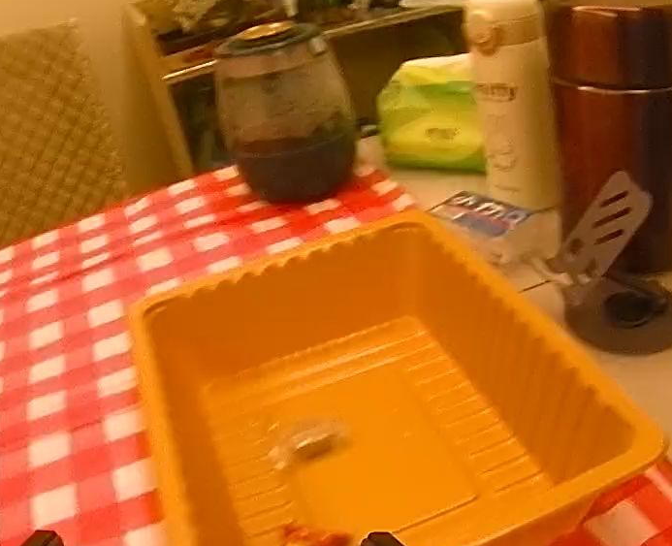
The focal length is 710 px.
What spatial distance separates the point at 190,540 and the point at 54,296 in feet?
1.338

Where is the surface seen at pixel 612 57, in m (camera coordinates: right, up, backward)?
(0.189, 0.147, -0.450)

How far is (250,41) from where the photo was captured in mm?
660

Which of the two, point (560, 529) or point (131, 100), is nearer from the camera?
point (560, 529)

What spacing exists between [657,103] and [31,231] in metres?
1.167

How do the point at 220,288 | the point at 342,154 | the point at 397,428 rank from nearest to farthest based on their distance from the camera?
the point at 397,428 → the point at 220,288 → the point at 342,154

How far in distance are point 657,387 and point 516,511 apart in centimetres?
19.1

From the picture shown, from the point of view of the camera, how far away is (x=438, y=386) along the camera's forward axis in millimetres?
441

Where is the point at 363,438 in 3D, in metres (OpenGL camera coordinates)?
(0.017, -0.095, -0.413)

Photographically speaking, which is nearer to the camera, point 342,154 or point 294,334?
point 294,334

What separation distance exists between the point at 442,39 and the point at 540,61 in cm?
83.3

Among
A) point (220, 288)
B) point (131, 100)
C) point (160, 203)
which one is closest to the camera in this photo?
point (220, 288)

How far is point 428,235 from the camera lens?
482 mm

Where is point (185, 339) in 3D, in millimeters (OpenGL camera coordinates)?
(-98, -43, -467)

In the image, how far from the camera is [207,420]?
0.441 metres

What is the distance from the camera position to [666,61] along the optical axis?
0.441 m

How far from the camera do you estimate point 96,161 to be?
1.313 meters

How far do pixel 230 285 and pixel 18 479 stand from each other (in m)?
0.190

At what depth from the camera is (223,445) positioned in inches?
16.67

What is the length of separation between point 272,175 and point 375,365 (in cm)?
28.0

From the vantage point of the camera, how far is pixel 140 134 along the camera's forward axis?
59.82 inches

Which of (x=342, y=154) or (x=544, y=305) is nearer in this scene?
(x=544, y=305)

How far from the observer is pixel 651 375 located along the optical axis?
16.53 inches
